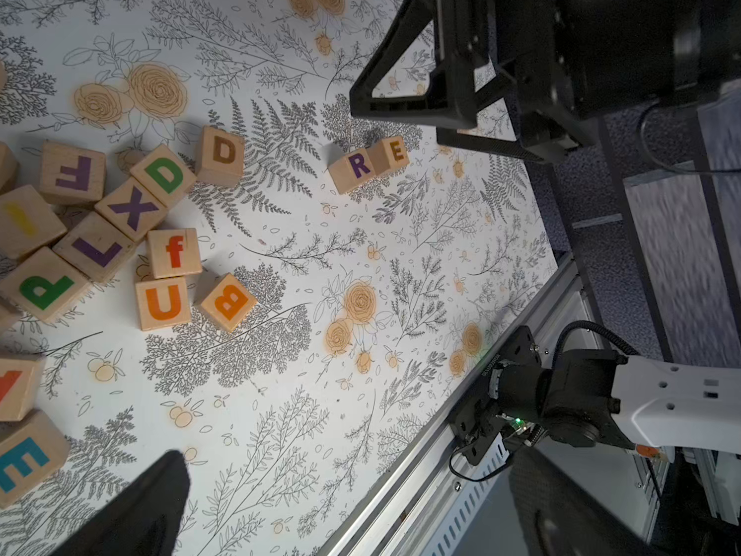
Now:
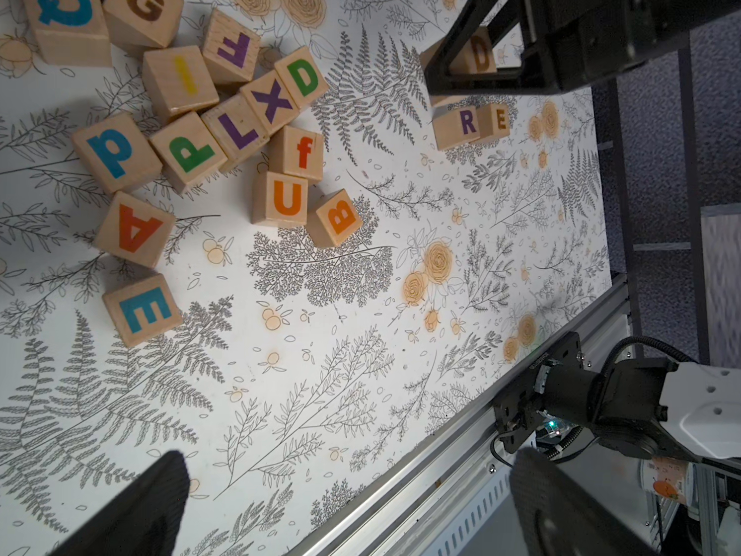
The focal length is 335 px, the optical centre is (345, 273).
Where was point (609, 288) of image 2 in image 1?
[555, 272]
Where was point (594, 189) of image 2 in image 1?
[521, 181]
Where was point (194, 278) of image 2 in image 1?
[84, 402]
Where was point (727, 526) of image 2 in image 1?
[723, 464]
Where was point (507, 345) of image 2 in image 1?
[453, 360]
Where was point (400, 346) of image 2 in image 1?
[333, 397]
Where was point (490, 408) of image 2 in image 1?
[447, 426]
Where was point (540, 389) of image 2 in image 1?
[494, 394]
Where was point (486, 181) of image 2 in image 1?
[400, 208]
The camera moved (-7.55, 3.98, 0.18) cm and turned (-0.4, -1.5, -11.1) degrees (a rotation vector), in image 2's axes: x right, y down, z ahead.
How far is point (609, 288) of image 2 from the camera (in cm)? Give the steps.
In image 1: (555, 272)
Lens distortion: small
Without the rotation = (555, 272) rotated by (0.4, 1.5, 11.1) degrees = (564, 312)
Disparity in x = 564 - 609 = -45 px
Pixels from centre = 564 - 345 = 219 px
Depth = (focal length * move right - pixels from centre * move ahead) / disparity = (335 * (-7.55) - 219 * 0.18) / (-45) = (-2529.25 - 39.42) / (-45) = -2568.67 / (-45) = 57.1 cm
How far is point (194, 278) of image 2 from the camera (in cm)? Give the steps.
In image 1: (84, 402)
Lens distortion: small, but non-square pixels can throw off triangulation
Depth by eye ~ 21.7 cm
